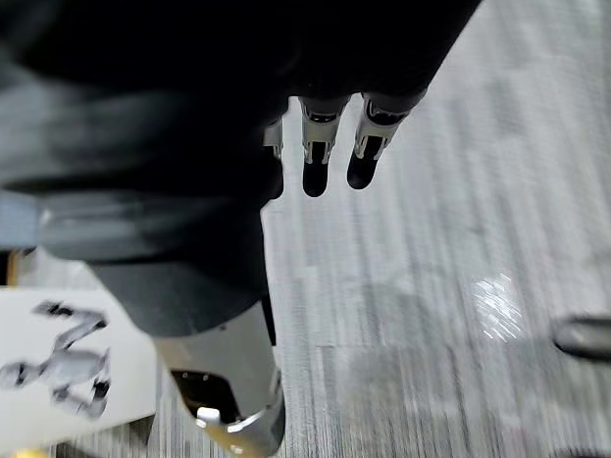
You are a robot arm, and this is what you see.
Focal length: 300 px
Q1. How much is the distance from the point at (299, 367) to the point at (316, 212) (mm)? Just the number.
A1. 358

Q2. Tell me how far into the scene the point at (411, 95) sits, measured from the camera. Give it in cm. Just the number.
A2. 8.8

